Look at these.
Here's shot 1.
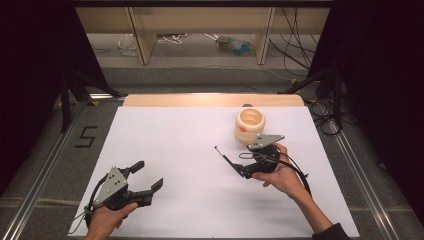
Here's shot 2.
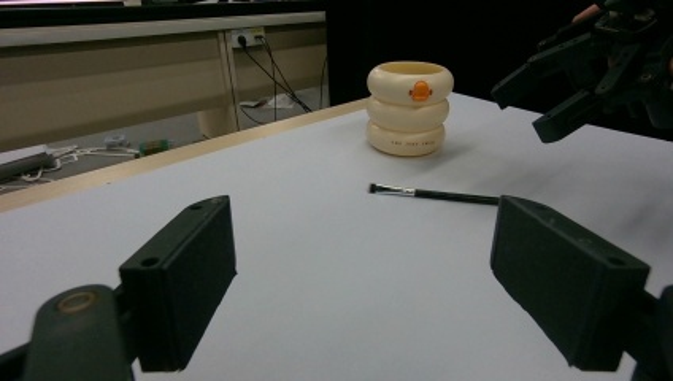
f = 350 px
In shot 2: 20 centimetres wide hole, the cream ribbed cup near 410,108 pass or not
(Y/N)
Y
